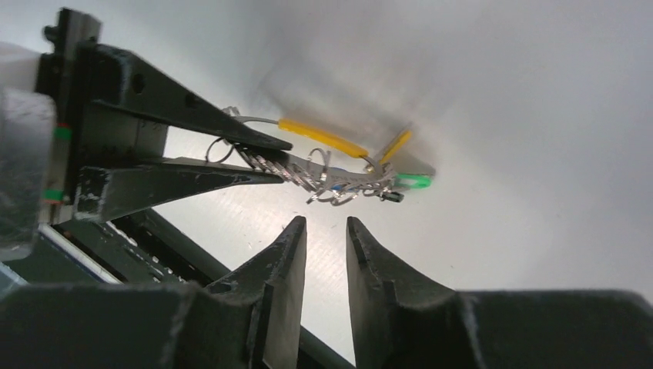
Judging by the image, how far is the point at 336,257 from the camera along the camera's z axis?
30.3 centimetres

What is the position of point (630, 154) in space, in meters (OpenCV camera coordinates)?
(0.235, -0.023, 0.256)

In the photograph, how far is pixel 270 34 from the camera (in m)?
0.274

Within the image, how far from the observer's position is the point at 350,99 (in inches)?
10.87

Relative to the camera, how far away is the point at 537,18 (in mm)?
247

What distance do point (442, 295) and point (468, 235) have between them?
236 millimetres

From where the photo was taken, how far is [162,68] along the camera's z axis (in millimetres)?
291

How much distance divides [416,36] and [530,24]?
0.276 feet

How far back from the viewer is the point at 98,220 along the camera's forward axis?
0.413ft

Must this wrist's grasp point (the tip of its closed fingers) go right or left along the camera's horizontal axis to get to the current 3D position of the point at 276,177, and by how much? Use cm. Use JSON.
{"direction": "left", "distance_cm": 3.2}

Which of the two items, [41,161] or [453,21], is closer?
[41,161]

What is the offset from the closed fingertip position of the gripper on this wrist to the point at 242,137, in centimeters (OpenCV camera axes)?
(-4.7, -4.4, 3.7)

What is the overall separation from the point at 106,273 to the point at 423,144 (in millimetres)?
336

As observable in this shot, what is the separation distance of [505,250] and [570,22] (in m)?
0.184

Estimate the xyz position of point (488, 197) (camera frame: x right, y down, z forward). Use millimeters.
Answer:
(133, 11, 276)

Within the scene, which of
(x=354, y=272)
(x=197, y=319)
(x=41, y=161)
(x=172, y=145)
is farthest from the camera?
(x=172, y=145)

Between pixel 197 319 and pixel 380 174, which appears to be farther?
pixel 380 174

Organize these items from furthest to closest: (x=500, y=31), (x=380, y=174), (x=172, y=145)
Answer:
1. (x=172, y=145)
2. (x=500, y=31)
3. (x=380, y=174)

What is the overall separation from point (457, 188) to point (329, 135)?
0.383 ft

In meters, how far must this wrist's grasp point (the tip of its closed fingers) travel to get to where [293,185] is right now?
0.151

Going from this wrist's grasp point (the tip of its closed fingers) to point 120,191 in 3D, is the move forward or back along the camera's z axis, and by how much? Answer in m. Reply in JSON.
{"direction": "back", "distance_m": 0.018}

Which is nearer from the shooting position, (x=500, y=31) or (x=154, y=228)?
(x=500, y=31)

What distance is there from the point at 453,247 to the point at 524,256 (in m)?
0.059

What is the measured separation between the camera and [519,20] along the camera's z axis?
0.249 meters

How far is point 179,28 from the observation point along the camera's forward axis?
0.283 meters

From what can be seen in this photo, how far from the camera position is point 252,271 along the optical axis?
0.282 feet

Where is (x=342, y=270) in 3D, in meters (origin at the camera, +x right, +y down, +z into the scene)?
(0.012, 0.079, 0.305)
